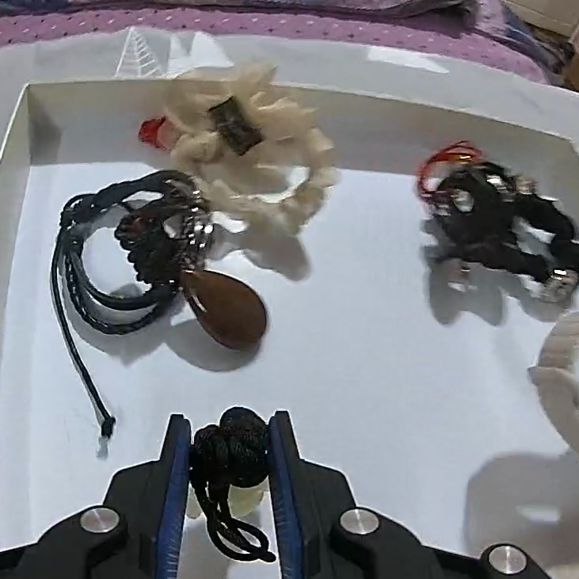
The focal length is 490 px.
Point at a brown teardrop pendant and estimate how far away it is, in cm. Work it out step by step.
Position in the image: (229, 310)
Opposite edges: (188, 270), (260, 341)
Size in pixels = sqrt((260 - 188)^2 + (341 - 270)^2) = 101 px
Actual size: about 3.7 cm
Depth = focal length * actual size / size in pixels = 490 * 3.7 / 101 = 18.0 cm
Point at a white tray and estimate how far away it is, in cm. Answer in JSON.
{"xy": [396, 371], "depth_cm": 19.3}
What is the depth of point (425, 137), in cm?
24.6
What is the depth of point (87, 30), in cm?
73.0
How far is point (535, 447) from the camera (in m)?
0.18
